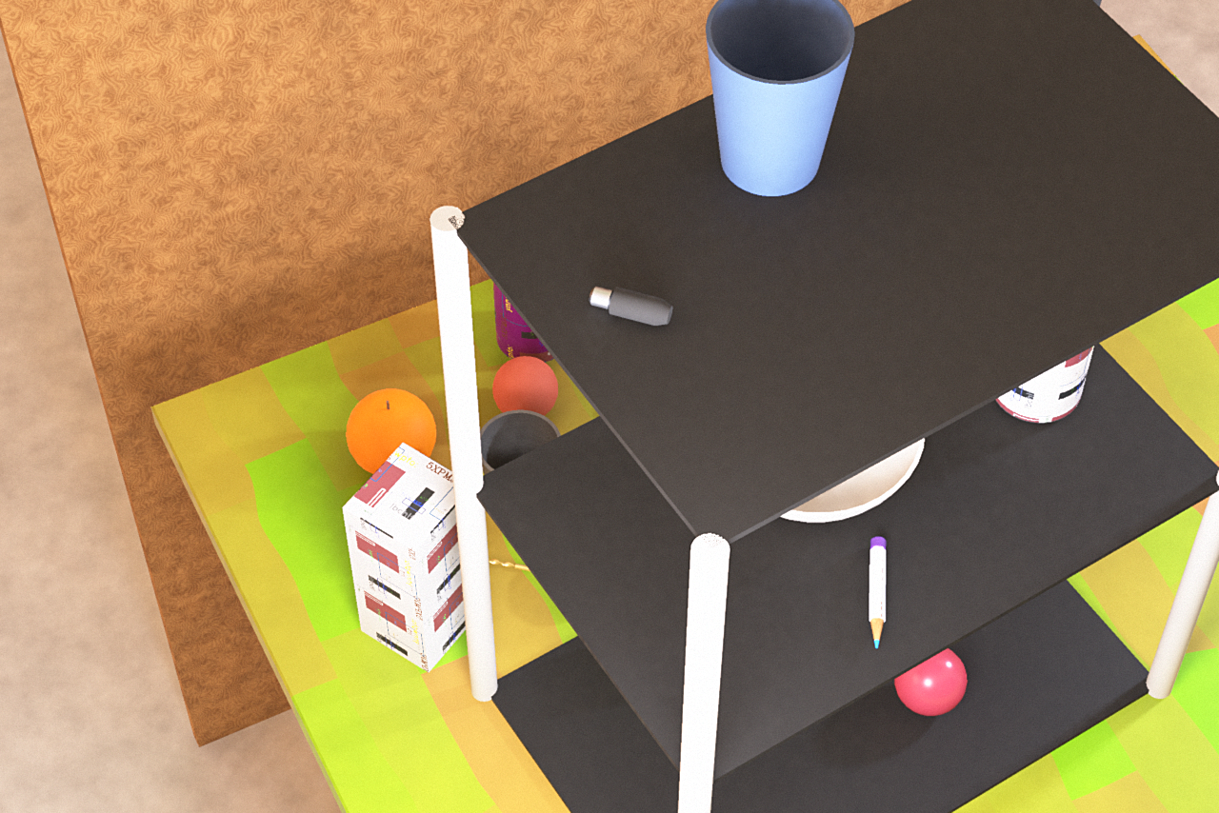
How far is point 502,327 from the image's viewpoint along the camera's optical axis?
2156 millimetres

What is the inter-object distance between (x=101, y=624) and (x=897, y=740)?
144.8 cm

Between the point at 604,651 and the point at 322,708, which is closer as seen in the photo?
the point at 604,651

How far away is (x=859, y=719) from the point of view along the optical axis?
1964mm

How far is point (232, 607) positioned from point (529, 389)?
2.740 feet

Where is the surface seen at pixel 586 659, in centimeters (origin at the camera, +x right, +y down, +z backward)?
(-1.9, 20.5, -199.7)

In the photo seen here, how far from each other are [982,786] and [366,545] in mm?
516

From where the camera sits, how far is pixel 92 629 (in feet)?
10.19

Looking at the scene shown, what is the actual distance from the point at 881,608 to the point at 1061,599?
0.40m

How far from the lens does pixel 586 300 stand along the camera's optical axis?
148.6 centimetres

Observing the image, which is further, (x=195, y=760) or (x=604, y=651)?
(x=195, y=760)

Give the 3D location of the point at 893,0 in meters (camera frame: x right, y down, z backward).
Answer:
(0.294, -0.419, -2.547)

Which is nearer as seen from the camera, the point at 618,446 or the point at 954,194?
the point at 954,194

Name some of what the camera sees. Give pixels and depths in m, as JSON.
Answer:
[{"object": "ball", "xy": [525, 386], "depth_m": 2.103}, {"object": "box", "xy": [408, 557], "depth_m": 1.866}]

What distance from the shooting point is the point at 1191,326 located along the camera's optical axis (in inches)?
87.02

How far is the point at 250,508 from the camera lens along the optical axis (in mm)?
2091

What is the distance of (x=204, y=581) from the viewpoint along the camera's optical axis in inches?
108.29

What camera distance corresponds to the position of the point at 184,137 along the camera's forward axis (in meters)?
2.22
